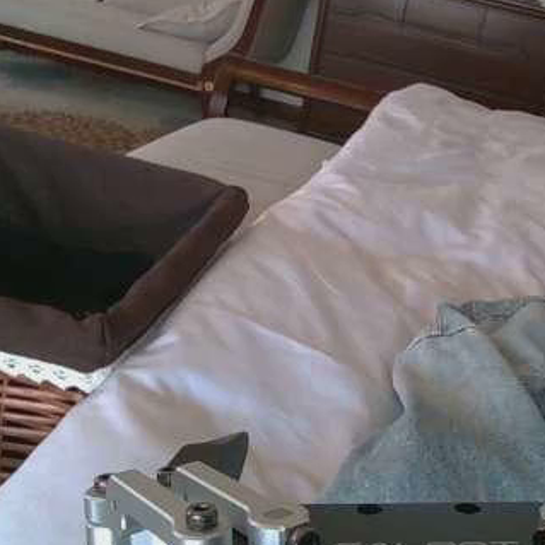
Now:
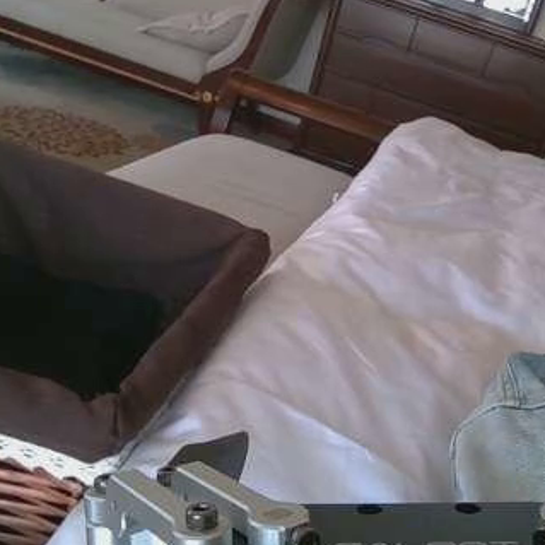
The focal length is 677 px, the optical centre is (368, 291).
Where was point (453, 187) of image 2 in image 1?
[437, 144]
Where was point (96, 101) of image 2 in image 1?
[103, 100]
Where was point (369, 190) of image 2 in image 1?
[352, 152]
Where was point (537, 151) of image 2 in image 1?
[536, 109]
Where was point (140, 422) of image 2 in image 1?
[126, 337]
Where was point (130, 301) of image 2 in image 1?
[129, 261]
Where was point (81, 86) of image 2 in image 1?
[87, 86]
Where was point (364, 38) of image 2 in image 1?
[358, 14]
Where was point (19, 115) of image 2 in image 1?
[30, 119]
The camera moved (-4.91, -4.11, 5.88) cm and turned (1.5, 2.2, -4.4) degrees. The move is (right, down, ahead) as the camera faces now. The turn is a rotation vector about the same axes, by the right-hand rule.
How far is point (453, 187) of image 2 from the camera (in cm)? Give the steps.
Match in image 1: (437, 144)
Lens distortion: small
Corrected for the turn = (437, 144) rotated by (-1.5, -2.2, 4.4) degrees = (421, 168)
Shift in x = 421 − 453 = -32 px
Pixels from centre = 421 − 368 = 53 px
Depth = (focal length × move right − pixels from centre × move ahead) / shift = (677 × (-4.91) − 53 × 5.88) / (-32) = (-3324.07 − 311.64) / (-32) = -3635.71 / (-32) = 113.6 cm
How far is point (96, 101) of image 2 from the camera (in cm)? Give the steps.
Match in image 1: (103, 100)
Lens distortion: small
Corrected for the turn = (103, 100) rotated by (-1.5, -2.2, 4.4) degrees = (90, 95)
Shift in x = 90 − 96 = -6 px, too small to triangulate
Depth ≈ 297.8 cm
